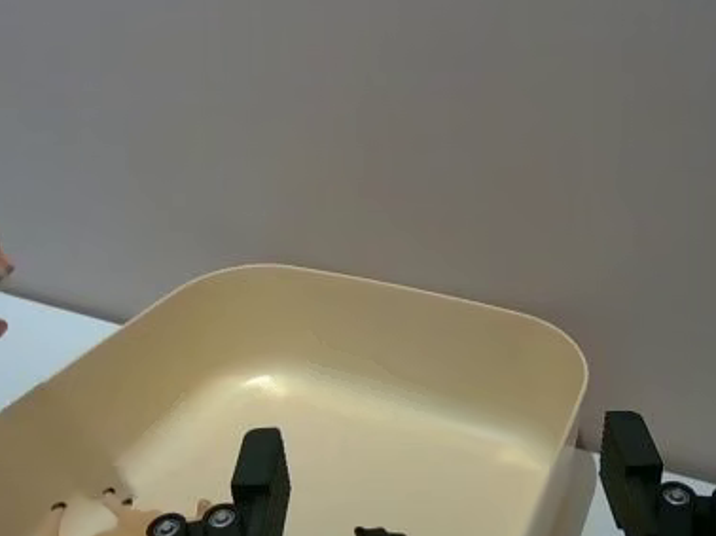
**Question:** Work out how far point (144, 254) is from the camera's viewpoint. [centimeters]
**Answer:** 53.1 cm

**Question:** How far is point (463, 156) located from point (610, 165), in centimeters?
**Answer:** 7.5 cm

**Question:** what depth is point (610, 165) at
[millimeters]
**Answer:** 346 mm

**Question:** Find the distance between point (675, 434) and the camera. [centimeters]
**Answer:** 39.6 cm

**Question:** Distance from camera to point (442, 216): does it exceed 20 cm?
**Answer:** yes

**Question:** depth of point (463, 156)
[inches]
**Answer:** 15.0 in

